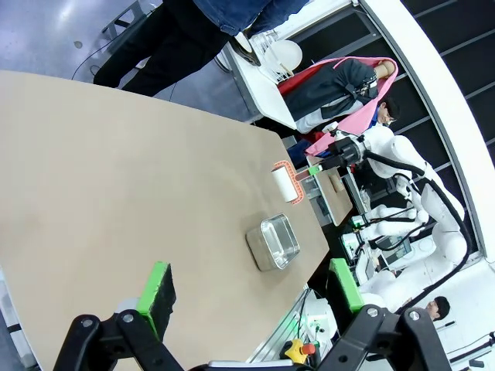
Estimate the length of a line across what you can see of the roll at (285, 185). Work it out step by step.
Real size ≈ 10.0 cm
Opposite edges: (277, 169), (292, 199)
Apparent size = √((292 - 277)² + (199 - 169)²) = 34 px
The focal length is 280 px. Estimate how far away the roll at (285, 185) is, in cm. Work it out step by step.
Depth = focal length × real size / apparent size = 280 × 10.0 / 34 = 82.4 cm
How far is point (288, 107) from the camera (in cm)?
207.1
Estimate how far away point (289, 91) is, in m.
2.085
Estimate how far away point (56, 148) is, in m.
0.342
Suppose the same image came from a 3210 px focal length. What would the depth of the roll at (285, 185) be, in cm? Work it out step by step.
Depth = focal length × real size / apparent size = 3210 × 10.0 / 34 = 944.1 cm
